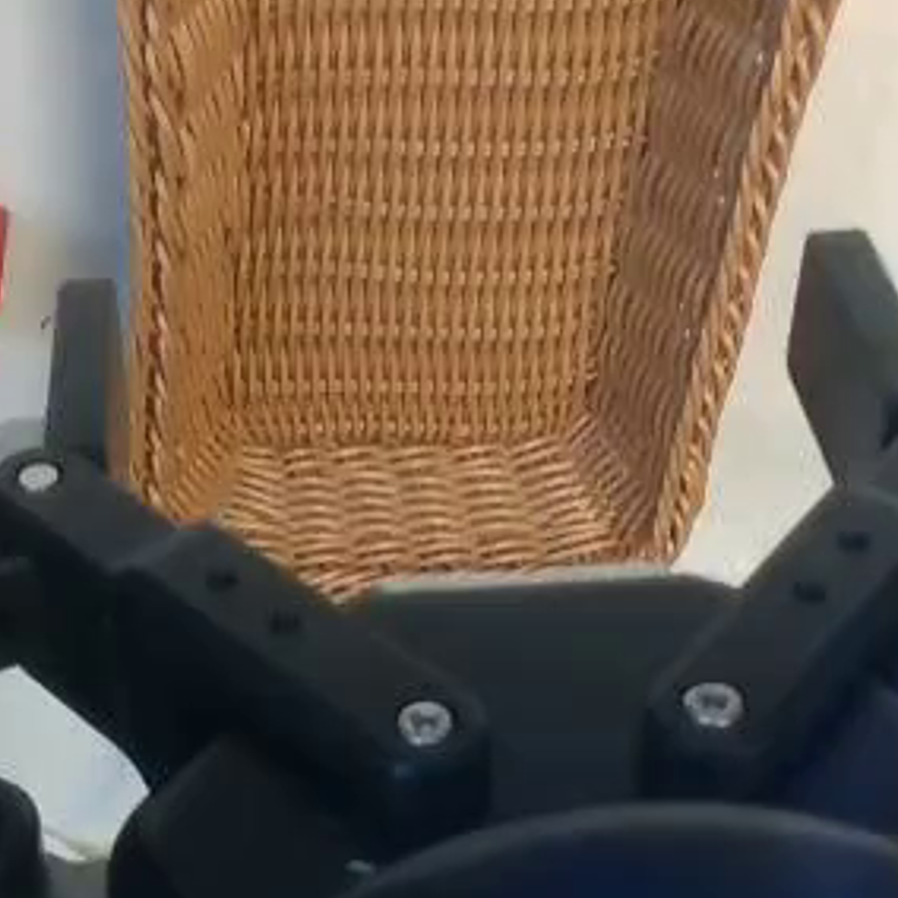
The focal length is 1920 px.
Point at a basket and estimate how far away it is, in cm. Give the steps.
Position in the image: (475, 33)
Opposite edges: (134, 183), (779, 183)
Size in the image = 779 - 134 = 645 px
Actual size ≈ 18.6 cm
Depth = focal length × actual size / size in the image = 1920 × 18.6 / 645 = 55.4 cm
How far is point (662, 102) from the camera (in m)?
0.592
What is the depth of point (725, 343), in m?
0.598
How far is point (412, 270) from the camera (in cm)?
64.0
